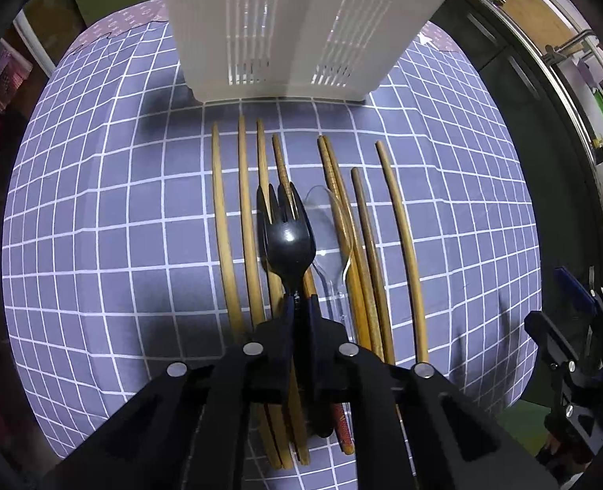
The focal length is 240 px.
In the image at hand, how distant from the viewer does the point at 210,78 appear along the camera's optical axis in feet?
0.48

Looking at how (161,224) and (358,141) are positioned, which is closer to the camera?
(161,224)

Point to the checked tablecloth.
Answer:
(104, 221)

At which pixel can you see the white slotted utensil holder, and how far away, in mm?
[286,44], 123 mm

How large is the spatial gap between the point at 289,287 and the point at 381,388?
97mm

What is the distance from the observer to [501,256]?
8.20 inches

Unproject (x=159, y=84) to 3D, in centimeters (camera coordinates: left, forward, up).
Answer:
(14.0, 17.1, 15.9)

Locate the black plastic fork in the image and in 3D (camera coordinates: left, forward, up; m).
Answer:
(286,237), at (0.009, 0.148, 0.004)

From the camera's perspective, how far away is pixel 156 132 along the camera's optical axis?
16.5 centimetres

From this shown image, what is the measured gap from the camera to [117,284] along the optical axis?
5.70 inches

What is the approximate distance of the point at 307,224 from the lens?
0.15 m

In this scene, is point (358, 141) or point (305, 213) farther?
point (358, 141)

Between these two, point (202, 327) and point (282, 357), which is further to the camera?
point (202, 327)

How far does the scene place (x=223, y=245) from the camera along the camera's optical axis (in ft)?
0.52

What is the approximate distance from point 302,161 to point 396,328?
15.1 cm

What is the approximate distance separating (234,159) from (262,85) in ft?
0.22

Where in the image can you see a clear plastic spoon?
[333, 237]

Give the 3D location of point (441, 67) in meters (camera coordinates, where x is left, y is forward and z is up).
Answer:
(-0.209, 0.243, 0.263)

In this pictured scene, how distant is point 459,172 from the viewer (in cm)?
21.0

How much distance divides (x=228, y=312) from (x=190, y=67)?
182 mm

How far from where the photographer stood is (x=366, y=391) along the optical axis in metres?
0.06
